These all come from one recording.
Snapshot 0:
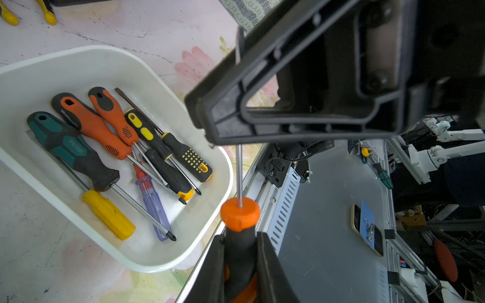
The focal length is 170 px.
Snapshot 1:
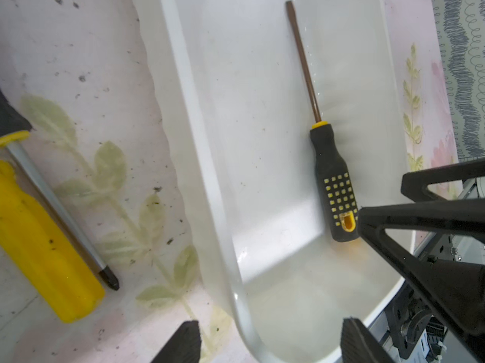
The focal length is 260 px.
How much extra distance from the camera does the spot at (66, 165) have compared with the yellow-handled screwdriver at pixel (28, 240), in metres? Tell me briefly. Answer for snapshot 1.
Something like 0.02 m.
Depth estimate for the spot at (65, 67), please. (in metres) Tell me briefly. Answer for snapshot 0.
It's roughly 0.20 m from the lens.
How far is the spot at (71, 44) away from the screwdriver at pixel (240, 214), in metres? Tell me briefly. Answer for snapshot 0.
It's about 0.36 m.
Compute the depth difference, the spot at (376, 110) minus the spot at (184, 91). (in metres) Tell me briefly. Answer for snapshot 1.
The spot at (376, 110) is farther by 0.10 m.
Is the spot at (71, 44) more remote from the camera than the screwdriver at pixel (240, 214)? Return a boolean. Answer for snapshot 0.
true
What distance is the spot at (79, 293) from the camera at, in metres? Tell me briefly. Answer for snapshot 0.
It's about 0.18 m away.
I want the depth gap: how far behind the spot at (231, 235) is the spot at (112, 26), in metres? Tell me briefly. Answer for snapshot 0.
Roughly 0.22 m.
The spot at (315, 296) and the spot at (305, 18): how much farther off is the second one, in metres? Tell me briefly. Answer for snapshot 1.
Around 0.05 m, I think.
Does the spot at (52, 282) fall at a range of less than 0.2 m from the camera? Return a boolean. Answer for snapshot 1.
true
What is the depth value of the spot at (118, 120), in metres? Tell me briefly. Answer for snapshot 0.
Roughly 0.23 m from the viewpoint.
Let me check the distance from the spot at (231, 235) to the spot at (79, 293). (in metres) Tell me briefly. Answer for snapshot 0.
Approximately 0.22 m.
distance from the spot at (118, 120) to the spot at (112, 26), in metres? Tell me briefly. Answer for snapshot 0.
About 0.19 m apart.
